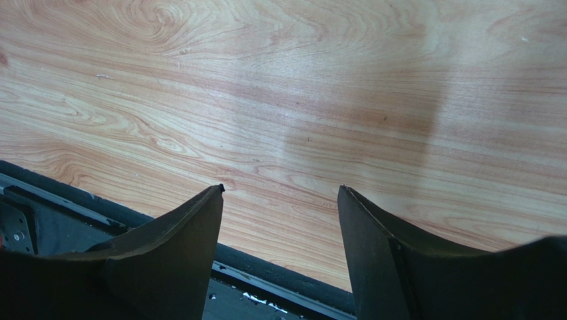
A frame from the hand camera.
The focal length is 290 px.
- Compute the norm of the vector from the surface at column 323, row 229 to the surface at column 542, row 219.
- About 11.7 cm.
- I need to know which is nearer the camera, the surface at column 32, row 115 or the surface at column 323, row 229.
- The closer one is the surface at column 323, row 229.
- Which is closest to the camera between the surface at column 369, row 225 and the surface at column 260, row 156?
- Pretty sure it's the surface at column 369, row 225.
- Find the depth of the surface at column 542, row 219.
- Depth: 14.6 cm.
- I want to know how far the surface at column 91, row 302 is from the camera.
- Around 5.3 cm.
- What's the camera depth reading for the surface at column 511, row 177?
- 14.6 cm from the camera.
